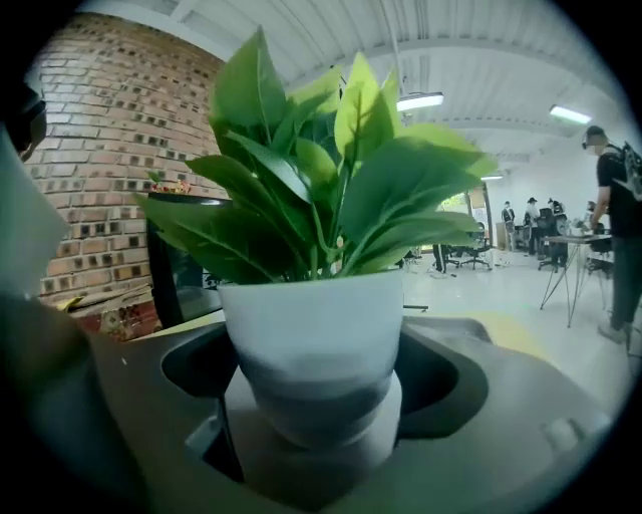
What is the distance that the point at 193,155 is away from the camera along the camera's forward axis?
612 mm
